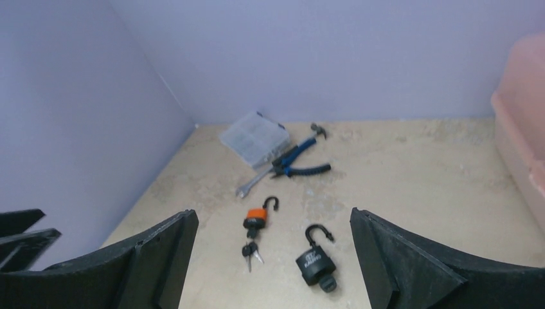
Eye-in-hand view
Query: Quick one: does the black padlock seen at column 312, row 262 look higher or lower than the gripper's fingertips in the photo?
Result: Lower.
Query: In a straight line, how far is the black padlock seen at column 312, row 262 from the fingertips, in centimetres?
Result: Around 36.3 cm.
